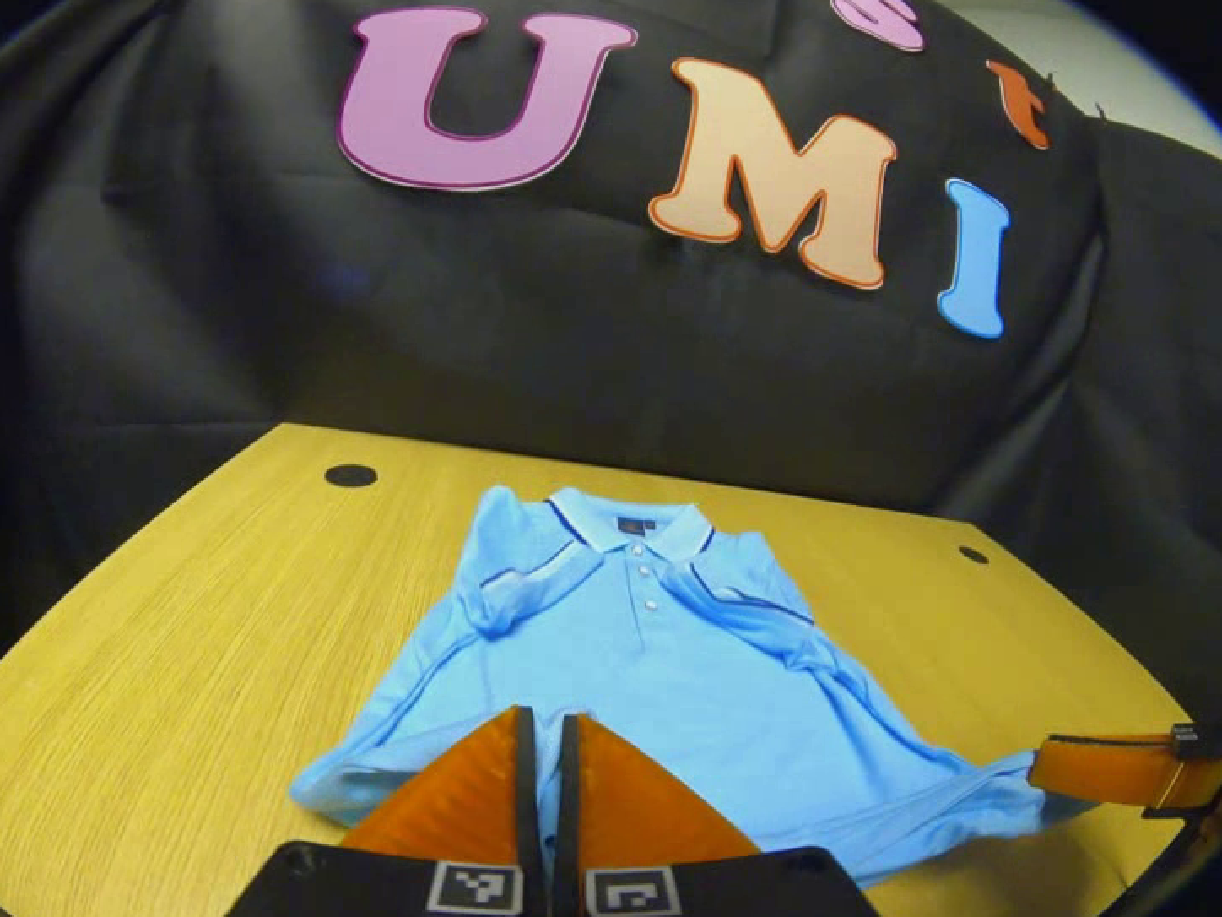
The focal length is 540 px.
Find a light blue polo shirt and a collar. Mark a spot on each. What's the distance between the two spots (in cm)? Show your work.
Light blue polo shirt: pixel (621, 615), depth ≈ 37.3 cm
Collar: pixel (593, 514), depth ≈ 49.5 cm
Difference in the image plane ≈ 8.0 cm
Depth difference = 49.5 − 37.3 = 12.2 cm
Distance = √(difference in the image plane² + depth difference²) = √(8.0² + 12.2²) = 14.6 cm
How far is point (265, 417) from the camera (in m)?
0.572
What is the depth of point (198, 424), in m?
0.543
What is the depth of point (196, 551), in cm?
33.6
